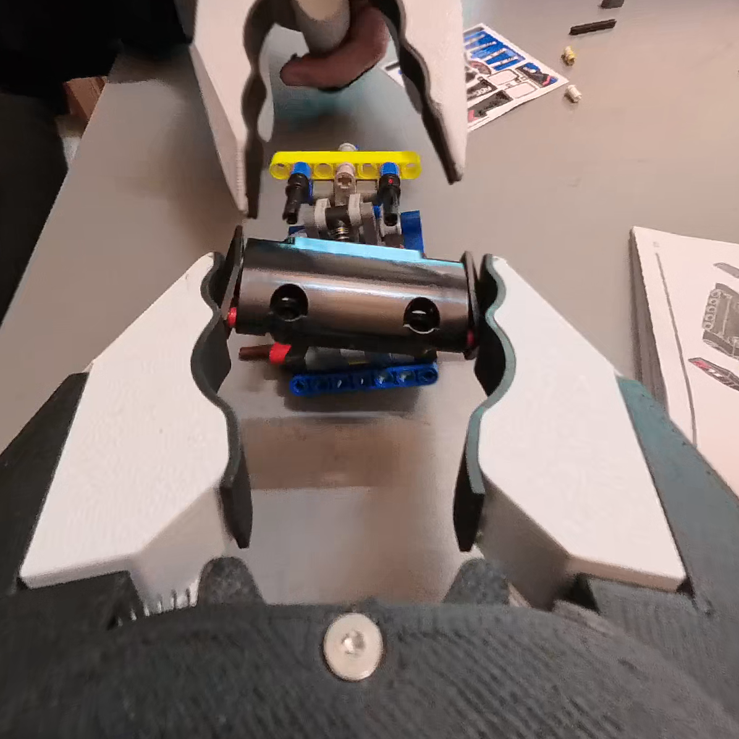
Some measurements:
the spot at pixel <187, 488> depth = 0.07 m
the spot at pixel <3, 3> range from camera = 0.26 m
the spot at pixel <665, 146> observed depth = 0.26 m
